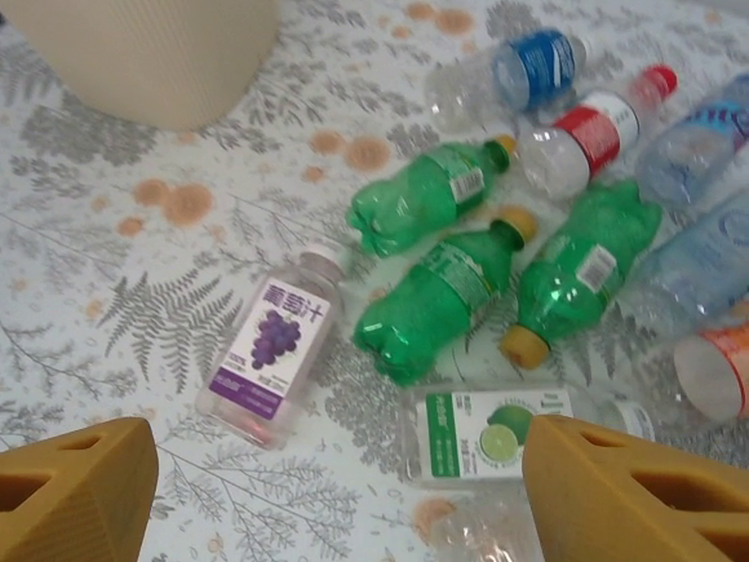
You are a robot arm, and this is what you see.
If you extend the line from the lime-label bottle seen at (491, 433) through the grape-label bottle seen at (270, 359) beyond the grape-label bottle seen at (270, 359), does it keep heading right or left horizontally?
Left.
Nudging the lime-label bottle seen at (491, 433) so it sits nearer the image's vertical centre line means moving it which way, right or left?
Left.
